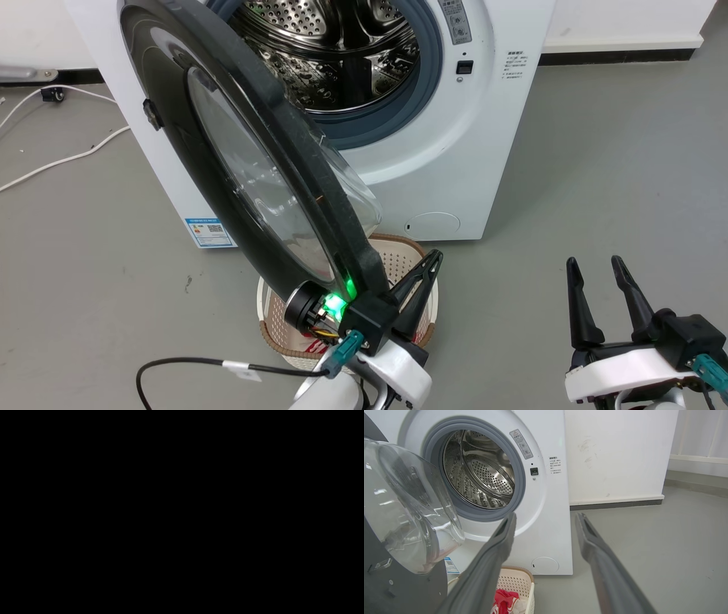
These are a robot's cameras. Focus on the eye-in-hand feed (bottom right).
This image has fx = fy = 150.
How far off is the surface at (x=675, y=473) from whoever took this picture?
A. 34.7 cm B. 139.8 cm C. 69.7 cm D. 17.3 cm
B

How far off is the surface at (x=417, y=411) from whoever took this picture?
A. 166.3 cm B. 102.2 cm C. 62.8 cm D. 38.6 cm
D

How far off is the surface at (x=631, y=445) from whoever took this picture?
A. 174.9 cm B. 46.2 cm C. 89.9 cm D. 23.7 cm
C

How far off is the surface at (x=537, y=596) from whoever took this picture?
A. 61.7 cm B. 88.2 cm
A

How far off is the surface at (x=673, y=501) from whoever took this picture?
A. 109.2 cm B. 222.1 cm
A

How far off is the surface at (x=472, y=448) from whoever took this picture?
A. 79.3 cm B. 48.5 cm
A

